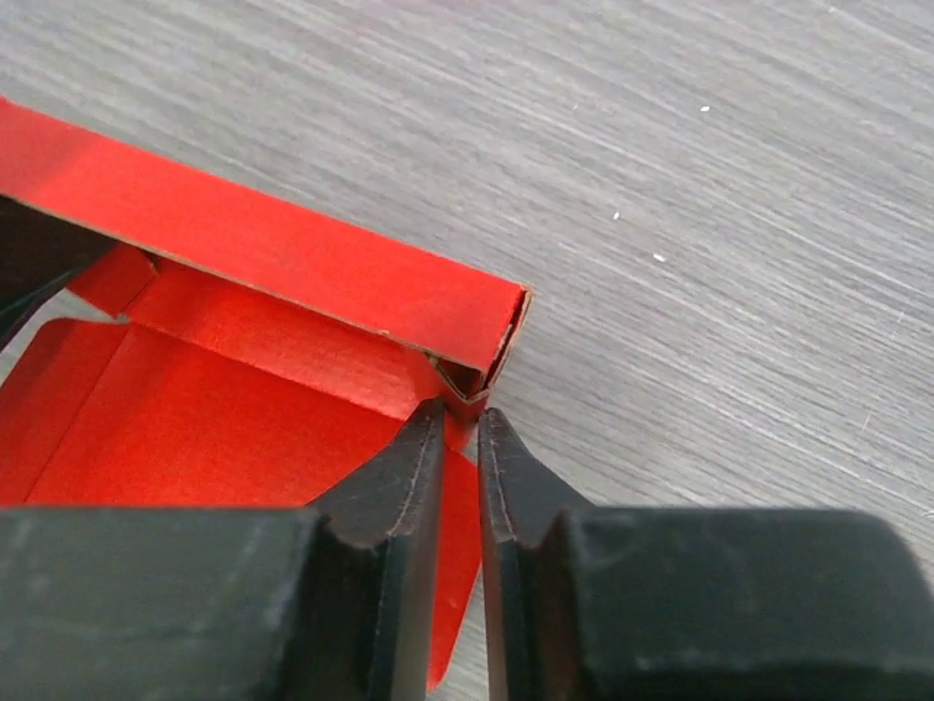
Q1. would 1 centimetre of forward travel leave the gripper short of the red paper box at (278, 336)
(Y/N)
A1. Y

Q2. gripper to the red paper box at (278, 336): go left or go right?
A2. Confirmed: left.

